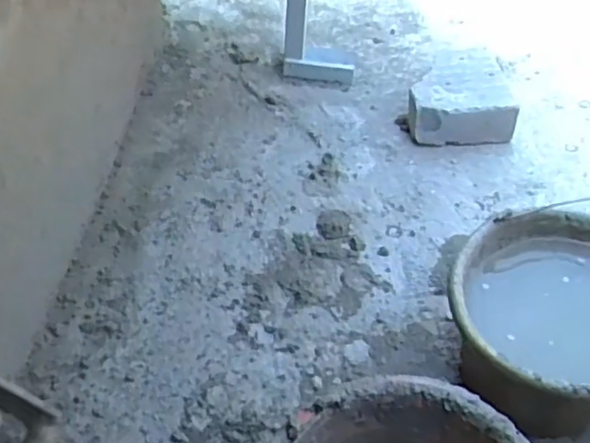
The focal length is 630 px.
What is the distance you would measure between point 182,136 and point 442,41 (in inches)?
23.33

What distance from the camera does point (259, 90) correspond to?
1.170m

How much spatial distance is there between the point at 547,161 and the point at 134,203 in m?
0.670

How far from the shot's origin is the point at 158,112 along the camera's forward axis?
1.114 meters

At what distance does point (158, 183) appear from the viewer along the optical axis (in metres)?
1.000

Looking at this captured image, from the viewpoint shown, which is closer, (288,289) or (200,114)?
(288,289)

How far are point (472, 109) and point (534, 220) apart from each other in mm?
339

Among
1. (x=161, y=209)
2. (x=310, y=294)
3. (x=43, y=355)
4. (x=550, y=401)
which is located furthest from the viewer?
(x=161, y=209)

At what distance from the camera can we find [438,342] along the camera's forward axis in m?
0.796

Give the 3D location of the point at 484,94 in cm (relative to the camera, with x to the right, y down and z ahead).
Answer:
(31.3, -21.0, 103.0)

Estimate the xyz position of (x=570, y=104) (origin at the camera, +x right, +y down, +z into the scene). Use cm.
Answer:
(49.8, -21.2, 112.3)

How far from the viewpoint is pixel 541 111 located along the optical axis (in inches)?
44.27

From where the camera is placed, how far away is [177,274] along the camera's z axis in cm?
87.1

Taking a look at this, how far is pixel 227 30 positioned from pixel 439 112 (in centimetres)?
54.0

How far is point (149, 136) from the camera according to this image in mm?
1071

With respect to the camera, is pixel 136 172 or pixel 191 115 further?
pixel 191 115

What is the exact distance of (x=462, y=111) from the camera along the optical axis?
993 mm

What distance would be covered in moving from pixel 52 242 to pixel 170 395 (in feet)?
0.868

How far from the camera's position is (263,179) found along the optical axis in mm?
1006

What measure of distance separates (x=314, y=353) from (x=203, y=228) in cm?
26.5

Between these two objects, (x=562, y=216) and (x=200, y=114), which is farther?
(x=200, y=114)

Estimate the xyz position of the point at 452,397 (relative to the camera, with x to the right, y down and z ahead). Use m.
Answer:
(0.142, 0.159, 0.562)

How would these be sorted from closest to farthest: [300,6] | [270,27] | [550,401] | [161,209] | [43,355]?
[550,401] → [43,355] → [161,209] → [300,6] → [270,27]
